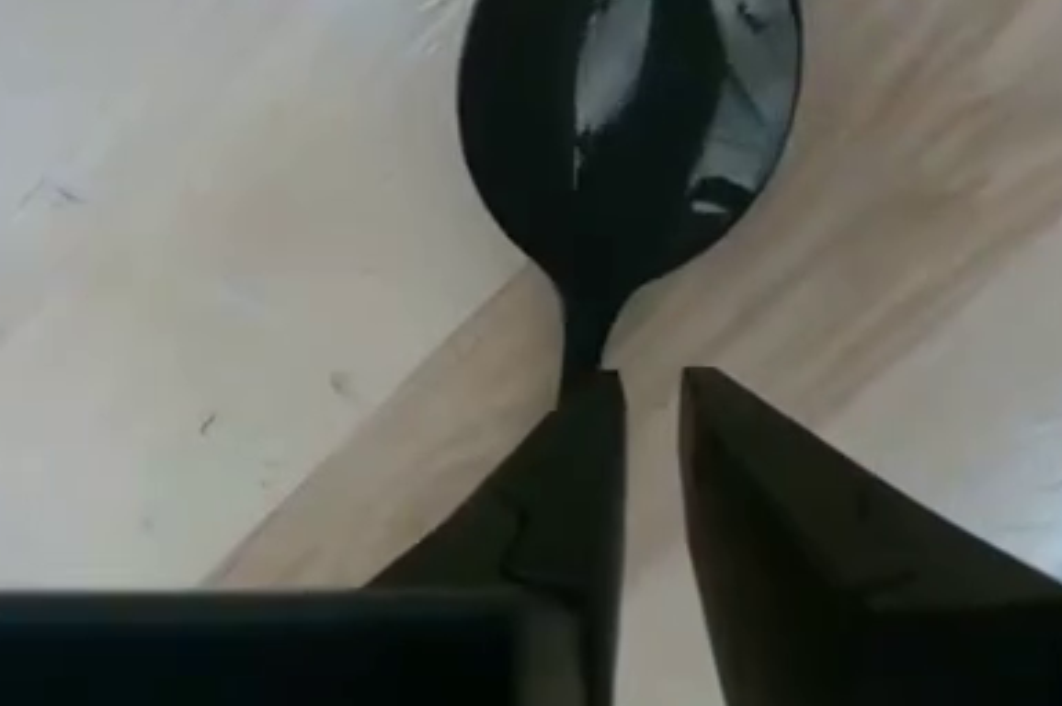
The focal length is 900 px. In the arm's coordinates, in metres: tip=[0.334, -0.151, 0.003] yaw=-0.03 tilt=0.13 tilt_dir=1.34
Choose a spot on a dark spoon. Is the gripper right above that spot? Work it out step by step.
Dark spoon: pixel (633, 42)
Spot straight below the gripper: (650, 367)
Error right in the picture ≈ -0.004 m
Error up in the picture ≈ 0.044 m
Picture right, in the arm's axes = (cos(yaw), sin(yaw)) = (cos(-0.03), sin(-0.03)) = (1.000, -0.030)
Picture up, in the arm's axes = (-sin(yaw), cos(yaw)) = (0.030, 1.000)
Move = error right × picture right + error up × picture up = -0.004 × (1.000, -0.030) + 0.044 × (0.030, 1.000) = (-0.003, 0.044) m
New position = tip + move = (0.334, -0.151) + (-0.003, 0.044) = (0.331, -0.107) m
Distance to move = √((-0.003)² + 0.044²) = 0.044 m
Lined up (within 0.02 m)? 0.044 ≥ 0.02, so no
